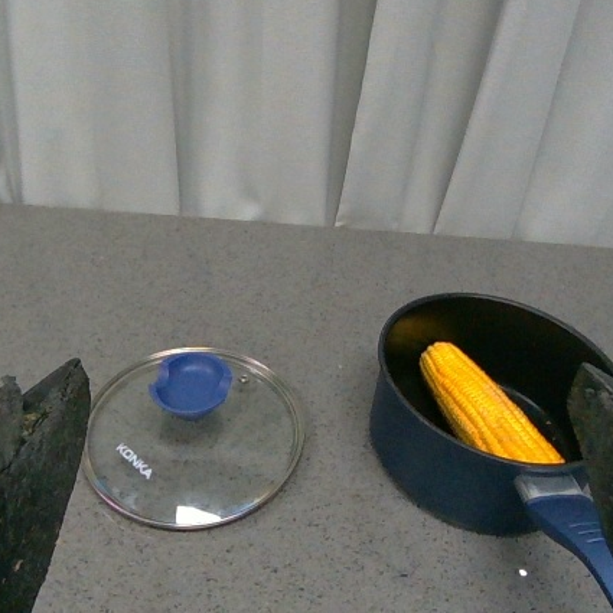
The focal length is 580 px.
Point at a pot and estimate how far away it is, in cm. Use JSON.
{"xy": [479, 491], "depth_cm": 35.9}
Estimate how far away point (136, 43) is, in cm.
61.8
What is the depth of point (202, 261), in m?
0.65
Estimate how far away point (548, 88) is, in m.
0.61
